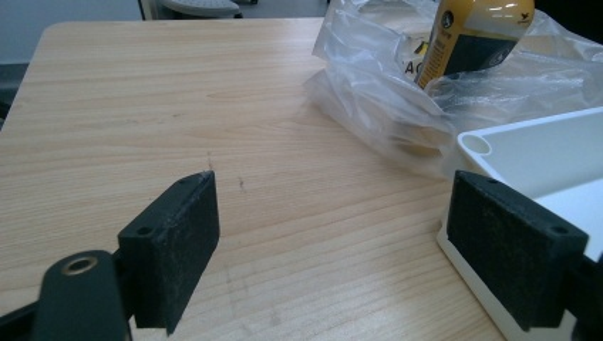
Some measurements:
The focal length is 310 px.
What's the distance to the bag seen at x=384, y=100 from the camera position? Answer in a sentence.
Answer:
The z-distance from the camera to the bag seen at x=384, y=100 is 8.1 inches.
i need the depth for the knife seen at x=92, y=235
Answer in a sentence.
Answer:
No knife in view, so I can't say.
